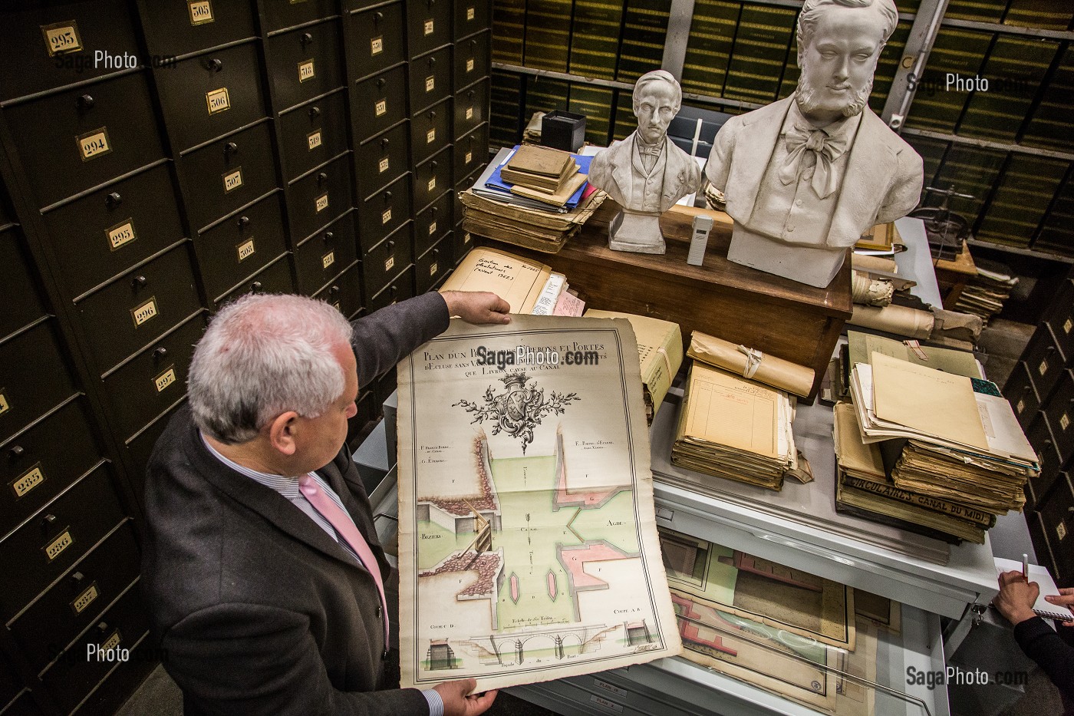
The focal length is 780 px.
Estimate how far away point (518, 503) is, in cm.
159.0
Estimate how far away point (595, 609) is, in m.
1.491
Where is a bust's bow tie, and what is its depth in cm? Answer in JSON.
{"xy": [823, 157], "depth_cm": 172.2}
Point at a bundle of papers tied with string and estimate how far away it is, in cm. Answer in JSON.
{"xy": [943, 432], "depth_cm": 148.9}
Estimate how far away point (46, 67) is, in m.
1.625
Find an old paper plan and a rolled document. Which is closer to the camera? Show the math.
Old paper plan: at (528, 506), depth ≈ 158.8 cm
Rolled document: at (751, 364), depth ≈ 181.4 cm
Compare the depths: 158.8 < 181.4
Answer: old paper plan
